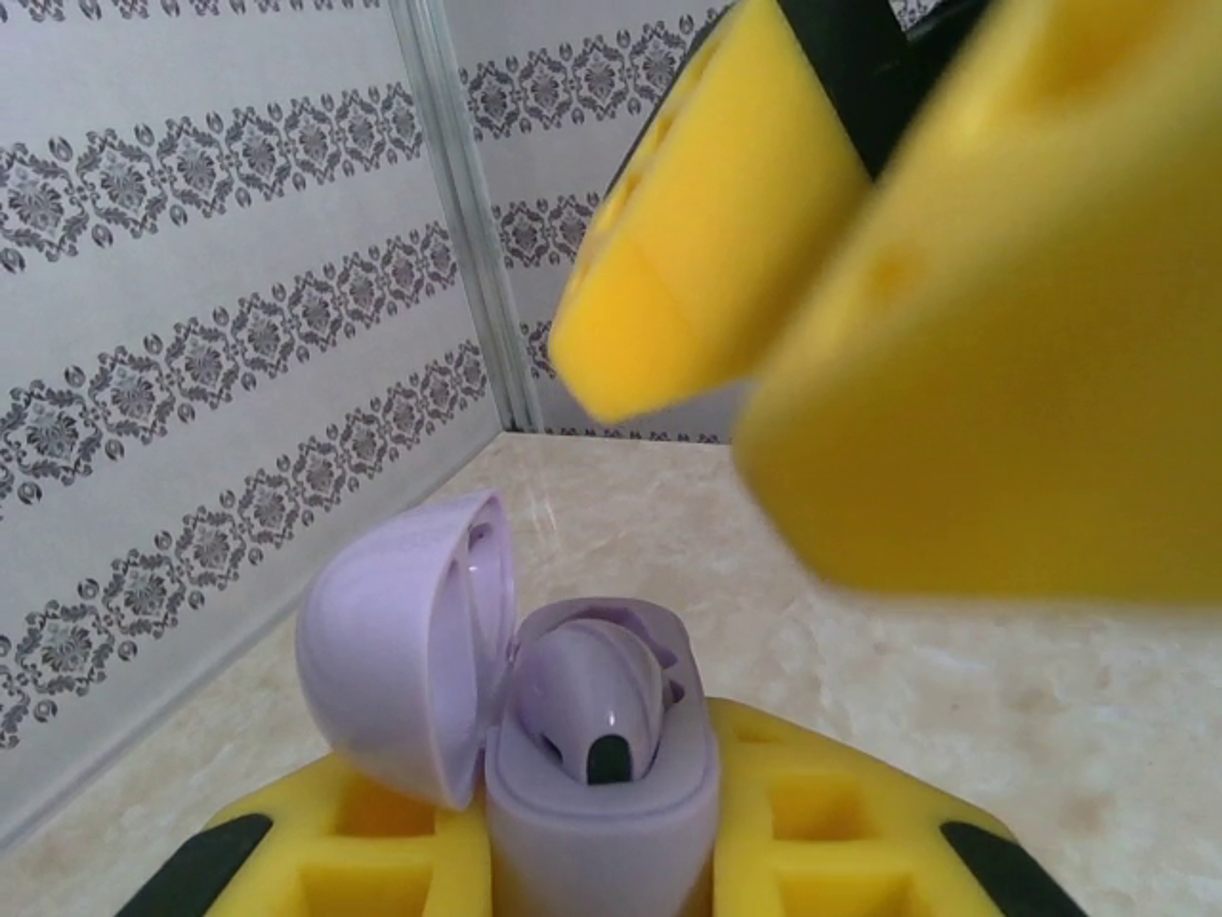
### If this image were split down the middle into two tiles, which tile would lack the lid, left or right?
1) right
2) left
1

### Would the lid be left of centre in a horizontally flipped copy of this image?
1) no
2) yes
1

